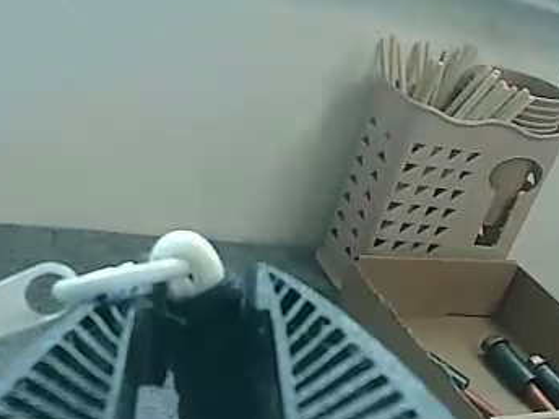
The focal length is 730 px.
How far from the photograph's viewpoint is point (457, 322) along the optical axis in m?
0.71

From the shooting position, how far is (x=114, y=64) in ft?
1.86

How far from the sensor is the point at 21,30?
20.92 inches

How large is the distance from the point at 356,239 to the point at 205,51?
0.22 metres

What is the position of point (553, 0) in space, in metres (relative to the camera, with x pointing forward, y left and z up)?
(0.672, -0.253, 0.193)

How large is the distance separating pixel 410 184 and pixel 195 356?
0.54 m

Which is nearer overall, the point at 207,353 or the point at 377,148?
the point at 207,353

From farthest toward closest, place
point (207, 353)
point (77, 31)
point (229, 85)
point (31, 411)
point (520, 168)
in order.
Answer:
1. point (520, 168)
2. point (229, 85)
3. point (77, 31)
4. point (207, 353)
5. point (31, 411)

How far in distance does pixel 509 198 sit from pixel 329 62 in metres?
0.22

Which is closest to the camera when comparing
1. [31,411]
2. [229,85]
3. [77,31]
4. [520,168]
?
[31,411]

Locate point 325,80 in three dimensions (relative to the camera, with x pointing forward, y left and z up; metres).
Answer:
(0.645, -0.041, 0.115)

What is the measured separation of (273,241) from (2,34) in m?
0.31

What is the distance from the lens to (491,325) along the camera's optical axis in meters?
0.73

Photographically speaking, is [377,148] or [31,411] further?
[377,148]

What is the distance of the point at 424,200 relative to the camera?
2.154 feet

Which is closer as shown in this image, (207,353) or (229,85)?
(207,353)

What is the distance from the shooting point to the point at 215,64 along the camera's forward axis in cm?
60.0

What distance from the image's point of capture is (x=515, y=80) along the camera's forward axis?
2.310 feet

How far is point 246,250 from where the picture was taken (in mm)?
676

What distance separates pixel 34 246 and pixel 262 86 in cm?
22.7

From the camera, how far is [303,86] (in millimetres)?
640

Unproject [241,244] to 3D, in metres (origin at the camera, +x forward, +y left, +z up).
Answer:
(0.684, 0.035, -0.032)

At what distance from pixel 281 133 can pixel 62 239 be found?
0.686 feet
